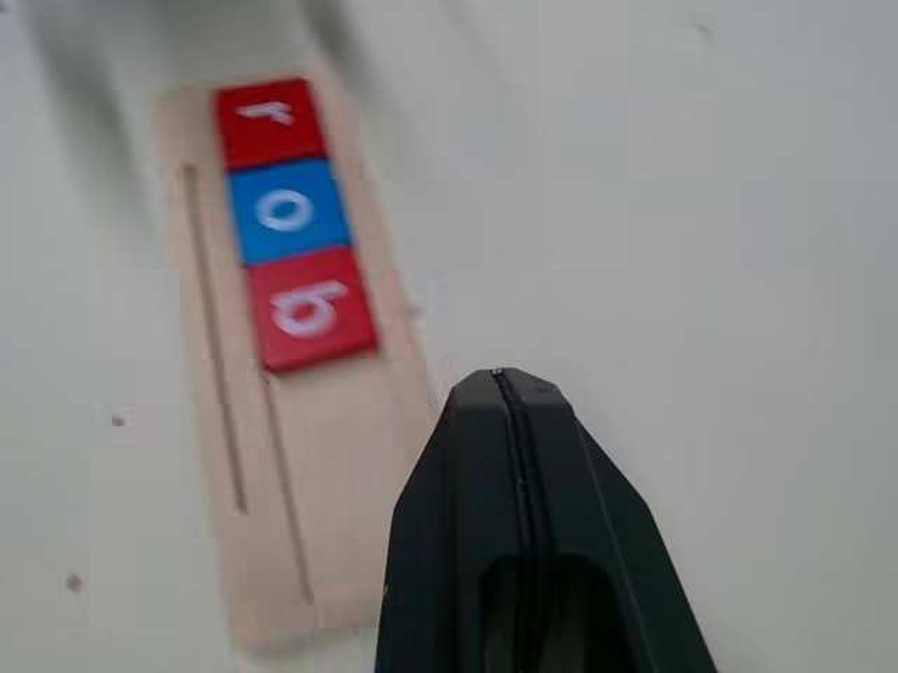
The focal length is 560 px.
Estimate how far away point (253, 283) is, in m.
0.14
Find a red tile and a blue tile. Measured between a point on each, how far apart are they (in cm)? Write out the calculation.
Red tile: at (310, 307), depth ≈ 14.1 cm
Blue tile: at (288, 209), depth ≈ 15.1 cm
Offset in the image plane ≈ 2.9 cm
Depth offset = 15.1 - 14.1 = 1.0 cm
Straight-line distance = √(offset in the image plane² + depth offset²) = √(2.9² + 1.0²) = 3.1 cm
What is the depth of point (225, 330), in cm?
14.5
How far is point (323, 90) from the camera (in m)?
0.18
